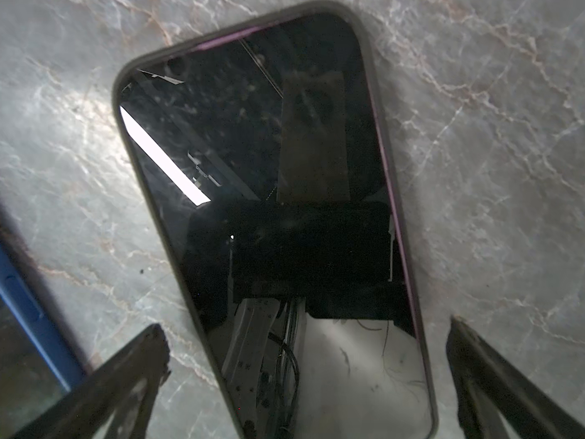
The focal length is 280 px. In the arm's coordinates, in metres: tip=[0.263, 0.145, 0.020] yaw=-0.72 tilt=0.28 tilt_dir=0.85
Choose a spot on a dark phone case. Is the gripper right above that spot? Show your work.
Dark phone case: pixel (242, 30)
Where the gripper would land: (301, 318)
Error right in the picture ≈ -0.017 m
Error up in the picture ≈ 0.093 m
Picture right, in the arm's axes = (cos(yaw), sin(yaw)) = (cos(-0.72), sin(-0.72)) = (0.752, -0.659)
Picture up, in the arm's axes = (-sin(yaw), cos(yaw)) = (0.659, 0.752)
Move = error right · picture right + error up · picture up = -0.017 · (0.752, -0.659) + 0.093 · (0.659, 0.752) = (0.049, 0.081) m
Goal = tip + move = (0.263, 0.145) + (0.049, 0.081) = (0.312, 0.226) m
Length of the move = √(0.049² + 0.081²) = 0.095 m
Lined up (within 0.02 m)? 0.095 ≥ 0.02, so no
